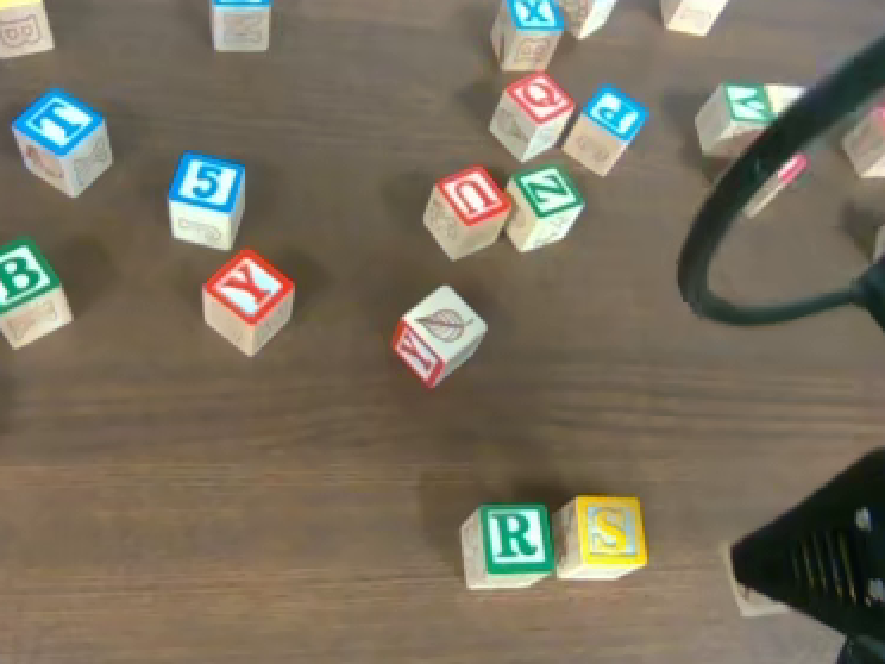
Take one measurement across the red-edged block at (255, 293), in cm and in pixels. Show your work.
Real size ≈ 3.8 cm
Edge pixels: (219, 330), (278, 271)
Size in the image = √((278 - 219)² + (330 - 271)²) = 83 px
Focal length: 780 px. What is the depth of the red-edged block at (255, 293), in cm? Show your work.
Depth = focal length · real size / size in the image = 780 · 3.8 / 83 = 35.7 cm
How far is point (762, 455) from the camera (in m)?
0.40
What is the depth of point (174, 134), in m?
0.41
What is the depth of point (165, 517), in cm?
33.1
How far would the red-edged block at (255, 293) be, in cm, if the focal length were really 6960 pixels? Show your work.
Depth = focal length · real size / size in the image = 6960 · 3.8 / 83 = 318.7 cm
